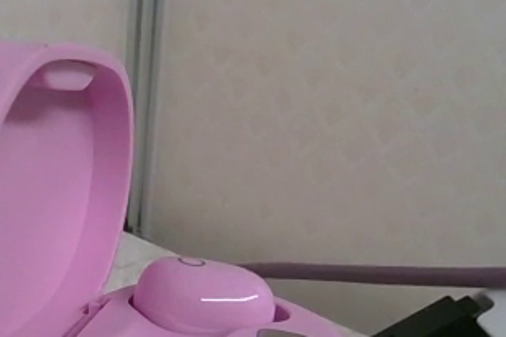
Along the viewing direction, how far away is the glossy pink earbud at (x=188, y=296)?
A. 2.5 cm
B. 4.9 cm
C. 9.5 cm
C. 9.5 cm
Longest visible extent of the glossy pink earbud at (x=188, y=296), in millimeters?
21 mm.
